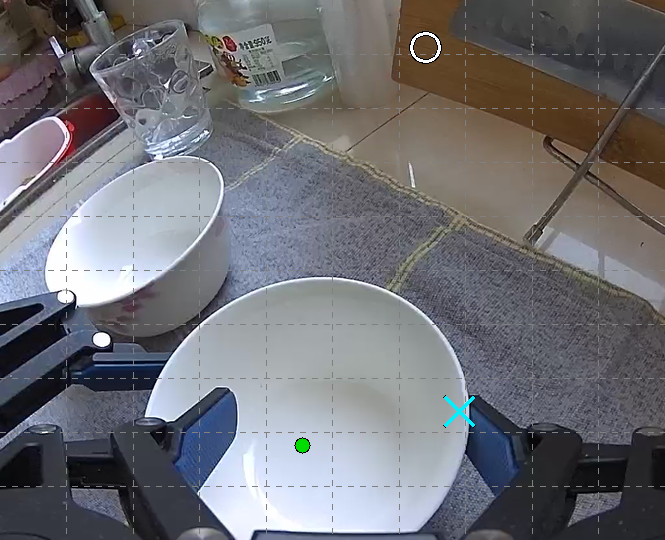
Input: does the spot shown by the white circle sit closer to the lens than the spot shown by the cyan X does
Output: no
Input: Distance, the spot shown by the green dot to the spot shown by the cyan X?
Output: about 6.6 cm
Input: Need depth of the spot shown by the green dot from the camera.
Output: about 17.1 cm
